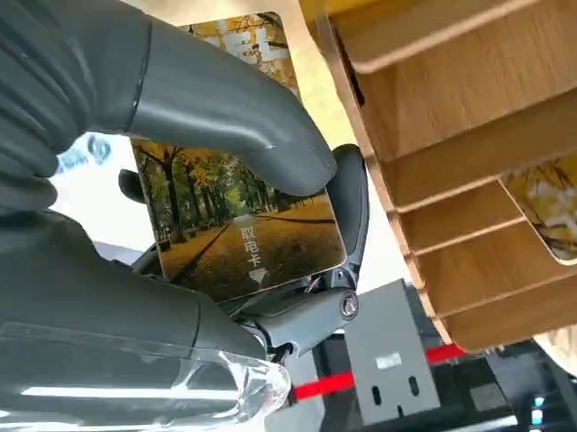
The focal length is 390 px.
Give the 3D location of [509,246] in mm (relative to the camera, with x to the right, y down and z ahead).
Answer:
(106, 14, 177)

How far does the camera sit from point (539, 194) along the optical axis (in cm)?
11.5

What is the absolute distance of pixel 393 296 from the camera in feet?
3.65

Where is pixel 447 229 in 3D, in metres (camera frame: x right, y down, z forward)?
(0.062, 0.005, 0.147)

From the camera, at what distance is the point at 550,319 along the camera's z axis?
18.3 cm

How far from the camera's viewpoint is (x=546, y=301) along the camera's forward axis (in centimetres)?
18.7

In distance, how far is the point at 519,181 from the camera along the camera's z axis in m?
0.12

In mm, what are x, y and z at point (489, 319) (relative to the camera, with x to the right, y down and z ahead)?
(104, 54, 194)

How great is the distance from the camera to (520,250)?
17.4 centimetres

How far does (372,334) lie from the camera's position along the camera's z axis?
1.09 meters

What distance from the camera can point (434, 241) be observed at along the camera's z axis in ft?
0.48

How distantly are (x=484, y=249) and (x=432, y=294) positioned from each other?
0.111 feet

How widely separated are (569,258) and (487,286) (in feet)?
0.27

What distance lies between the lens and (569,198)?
110 mm
